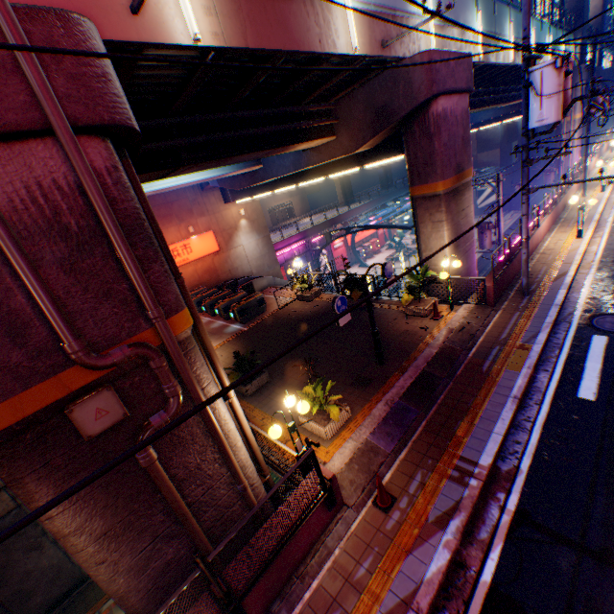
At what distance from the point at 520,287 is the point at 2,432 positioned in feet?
53.1

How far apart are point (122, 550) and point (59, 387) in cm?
304

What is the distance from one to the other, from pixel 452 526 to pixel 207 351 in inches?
228

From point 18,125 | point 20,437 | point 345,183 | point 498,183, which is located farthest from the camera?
point 345,183

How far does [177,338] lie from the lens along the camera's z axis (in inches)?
209

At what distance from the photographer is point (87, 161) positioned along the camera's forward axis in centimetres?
400

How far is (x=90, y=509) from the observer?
4.68 meters

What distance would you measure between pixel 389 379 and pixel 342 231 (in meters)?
33.1

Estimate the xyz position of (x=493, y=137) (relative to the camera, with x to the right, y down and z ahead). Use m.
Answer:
(26.52, -24.06, 43.62)

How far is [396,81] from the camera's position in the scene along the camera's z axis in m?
10.8

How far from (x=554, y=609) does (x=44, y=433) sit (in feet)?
25.9

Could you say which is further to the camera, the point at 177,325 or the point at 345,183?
the point at 345,183

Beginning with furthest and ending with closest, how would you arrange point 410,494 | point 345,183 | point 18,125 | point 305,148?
1. point 345,183
2. point 305,148
3. point 410,494
4. point 18,125

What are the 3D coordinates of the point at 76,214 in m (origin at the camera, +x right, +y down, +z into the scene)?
(-3.13, -1.26, 4.16)

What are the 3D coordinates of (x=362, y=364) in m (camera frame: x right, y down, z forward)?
(1.96, 2.03, 10.93)

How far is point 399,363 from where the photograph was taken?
10.4 metres

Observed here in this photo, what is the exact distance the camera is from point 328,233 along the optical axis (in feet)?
107

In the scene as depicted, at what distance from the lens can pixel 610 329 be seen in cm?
974

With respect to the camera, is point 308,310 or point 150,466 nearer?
point 150,466

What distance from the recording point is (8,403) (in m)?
3.88

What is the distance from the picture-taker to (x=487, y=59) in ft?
50.3

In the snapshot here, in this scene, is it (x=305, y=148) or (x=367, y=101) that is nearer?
(x=367, y=101)

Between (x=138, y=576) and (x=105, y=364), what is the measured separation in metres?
3.94
